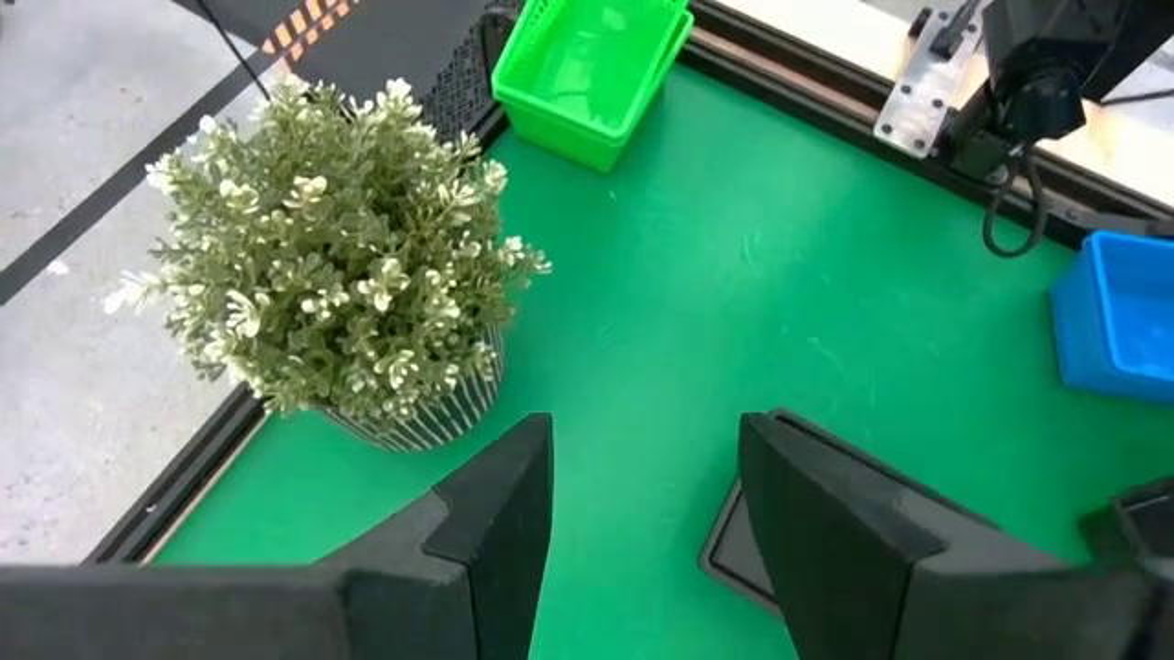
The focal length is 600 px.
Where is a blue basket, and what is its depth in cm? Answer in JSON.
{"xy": [1127, 365], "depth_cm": 39.6}
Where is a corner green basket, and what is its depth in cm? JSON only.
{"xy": [593, 48], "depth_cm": 52.0}
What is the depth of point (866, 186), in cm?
51.4
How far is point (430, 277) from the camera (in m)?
0.23
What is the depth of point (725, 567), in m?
0.38
